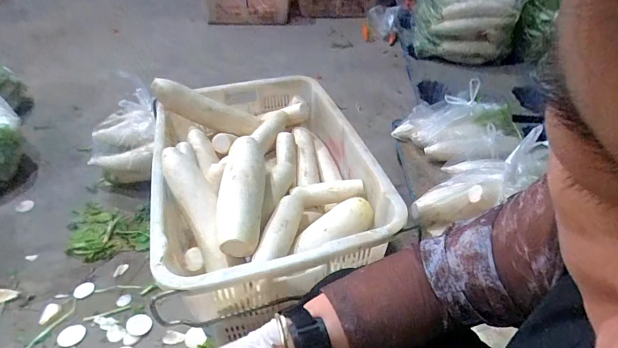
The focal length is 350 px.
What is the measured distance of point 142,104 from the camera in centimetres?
103.6

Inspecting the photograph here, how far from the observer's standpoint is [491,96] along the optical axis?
1469mm

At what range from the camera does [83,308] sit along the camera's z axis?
33.61 inches

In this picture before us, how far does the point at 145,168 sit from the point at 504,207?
0.951 meters

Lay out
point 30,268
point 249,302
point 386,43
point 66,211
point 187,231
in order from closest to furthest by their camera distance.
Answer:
point 249,302 < point 187,231 < point 30,268 < point 66,211 < point 386,43

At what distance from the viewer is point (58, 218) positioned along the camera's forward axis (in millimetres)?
1029

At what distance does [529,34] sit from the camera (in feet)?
4.768

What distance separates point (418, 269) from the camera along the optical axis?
37.7cm

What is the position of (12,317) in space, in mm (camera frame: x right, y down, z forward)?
(-713, 344, 831)

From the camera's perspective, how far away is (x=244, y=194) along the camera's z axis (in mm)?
658

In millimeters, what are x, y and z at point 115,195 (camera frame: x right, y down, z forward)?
(-611, 67, 1094)

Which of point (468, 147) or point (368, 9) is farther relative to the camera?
point (368, 9)

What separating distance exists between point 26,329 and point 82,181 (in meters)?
0.468

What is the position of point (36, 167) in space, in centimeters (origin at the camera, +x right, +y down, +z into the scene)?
(-90.6, -2.2, 115.2)

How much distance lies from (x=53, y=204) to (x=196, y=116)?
1.872 ft

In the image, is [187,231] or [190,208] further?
[187,231]

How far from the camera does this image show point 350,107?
1.468 m

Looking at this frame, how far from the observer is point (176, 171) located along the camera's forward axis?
0.702 metres

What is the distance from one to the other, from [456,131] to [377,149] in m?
0.392

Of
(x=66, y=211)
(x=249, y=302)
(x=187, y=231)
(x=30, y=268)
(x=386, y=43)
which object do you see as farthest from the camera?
(x=386, y=43)

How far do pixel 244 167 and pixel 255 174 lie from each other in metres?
0.027

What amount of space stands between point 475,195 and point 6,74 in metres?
1.509

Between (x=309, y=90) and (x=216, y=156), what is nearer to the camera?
(x=216, y=156)
